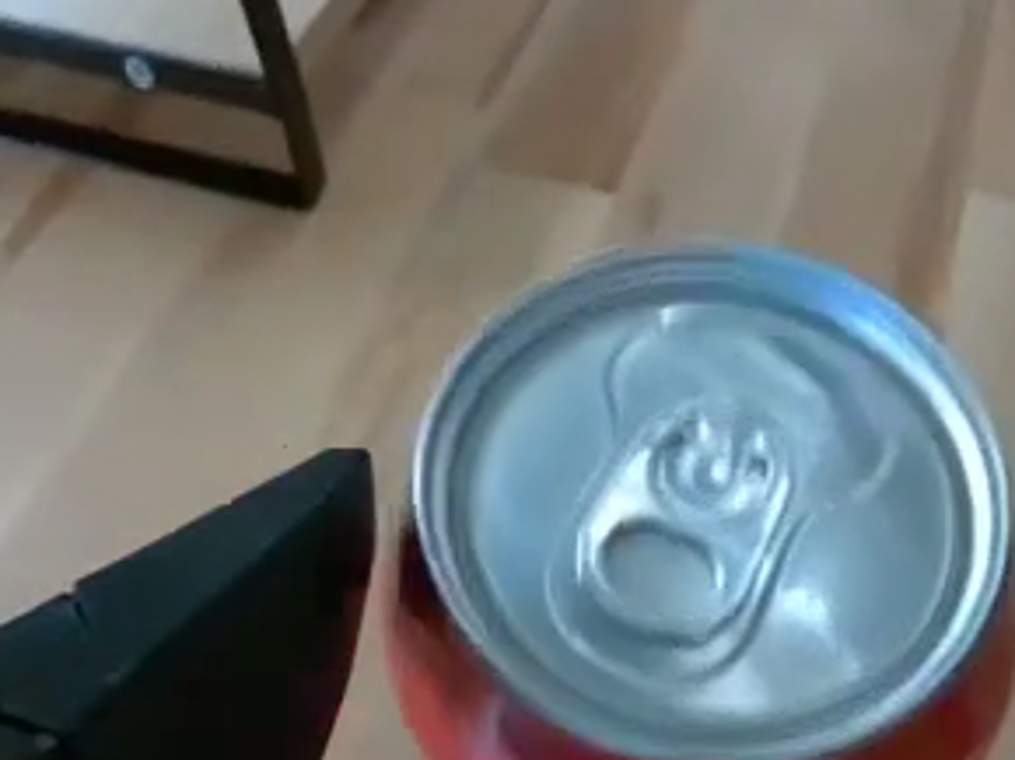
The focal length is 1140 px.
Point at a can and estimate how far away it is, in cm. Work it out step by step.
Position in the image: (705, 604)
Edges: (397, 584), (1013, 584)
Size in the image = 1013 - 397 = 616 px
Actual size ~ 5.4 cm
Distance = focal length * actual size / size in the image = 1140 * 5.4 / 616 = 10.0 cm
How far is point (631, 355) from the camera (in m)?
0.109
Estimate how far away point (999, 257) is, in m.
0.289
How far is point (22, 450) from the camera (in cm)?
24.5
